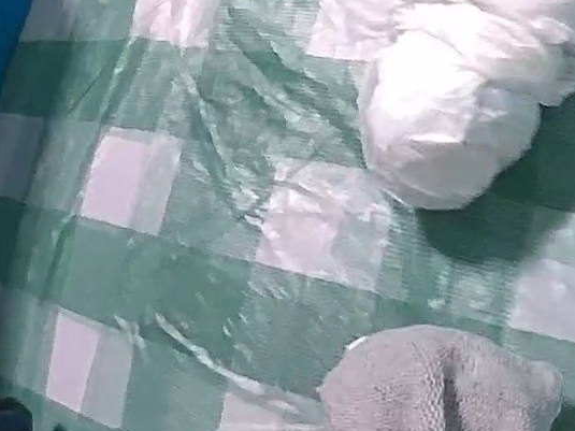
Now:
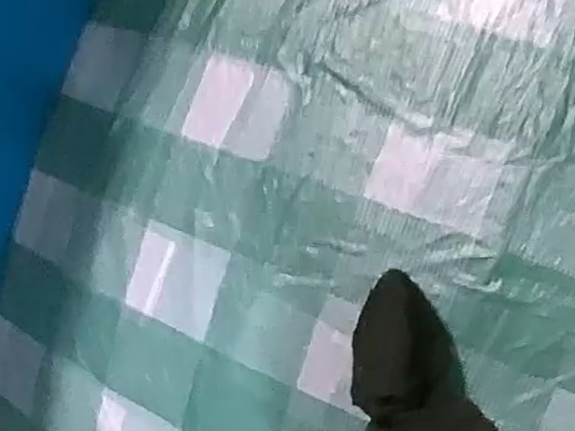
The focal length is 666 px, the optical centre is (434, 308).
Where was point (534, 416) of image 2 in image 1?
out of view
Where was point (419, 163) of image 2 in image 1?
out of view
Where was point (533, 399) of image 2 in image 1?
out of view
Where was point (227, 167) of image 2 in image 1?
out of view
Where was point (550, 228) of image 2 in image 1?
out of view
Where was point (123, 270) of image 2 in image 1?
out of view
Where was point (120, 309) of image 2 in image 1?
out of view
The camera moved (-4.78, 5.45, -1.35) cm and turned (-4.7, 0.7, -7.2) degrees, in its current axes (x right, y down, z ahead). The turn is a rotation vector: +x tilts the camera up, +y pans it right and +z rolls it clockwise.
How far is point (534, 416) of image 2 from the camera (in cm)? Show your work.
Same point in image 1: out of view, so can't triangulate
Estimated depth ≈ 17.9 cm
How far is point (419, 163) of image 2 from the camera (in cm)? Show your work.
Same point in image 1: out of view, so can't triangulate
Estimated depth ≈ 18.6 cm
